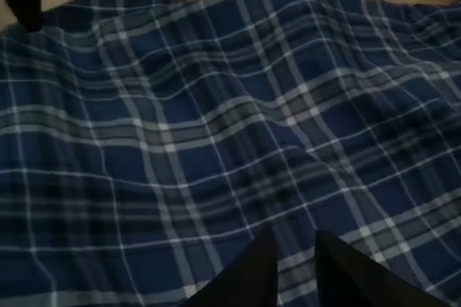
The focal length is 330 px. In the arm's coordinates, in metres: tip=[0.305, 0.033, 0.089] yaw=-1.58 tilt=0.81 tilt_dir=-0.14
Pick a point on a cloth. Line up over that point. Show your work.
Cloth: at (293, 260)
Going straight down, the gripper lands at: (263, 285)
Offset right in the image ~ 0.018 m
Offset up in the image ~ 0.014 m
Image right, in the arm's axes = (cos(yaw), sin(yaw)) = (cos(-1.58), sin(-1.58)) = (-0.009, -1.000)
Image up, in the arm's axes = (-sin(yaw), cos(yaw)) = (1.000, -0.009)
Move = offset right * image right + offset up * image up = 0.018 * (-0.009, -1.000) + 0.014 * (1.000, -0.009) = (0.014, -0.018) m
Goal = tip + move = (0.305, 0.033) + (0.014, -0.018) = (0.319, 0.015) m
Distance to move = sqrt(0.014**2 + (-0.018)**2) = 0.023 m
Lined up already (within 0.02 m)? 0.023 >= 0.02, so no
